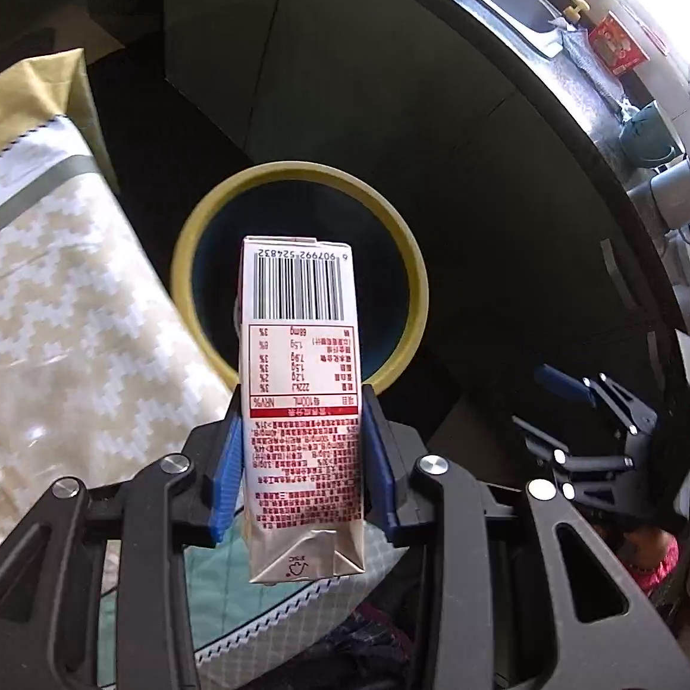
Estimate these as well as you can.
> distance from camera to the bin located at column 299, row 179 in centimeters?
~34.0cm
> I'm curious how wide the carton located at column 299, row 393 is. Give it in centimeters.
~3.4cm
